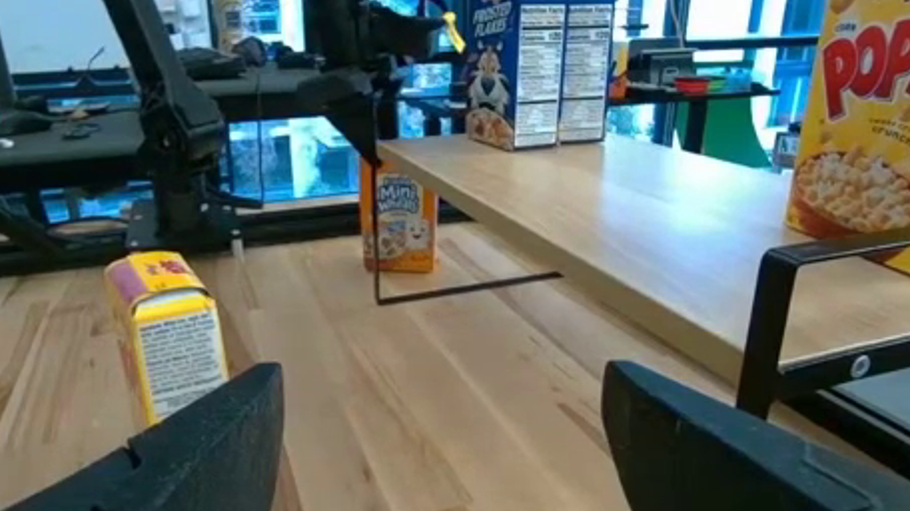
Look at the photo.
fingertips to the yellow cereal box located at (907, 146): right by 179 mm / up by 17 mm / forward by 142 mm
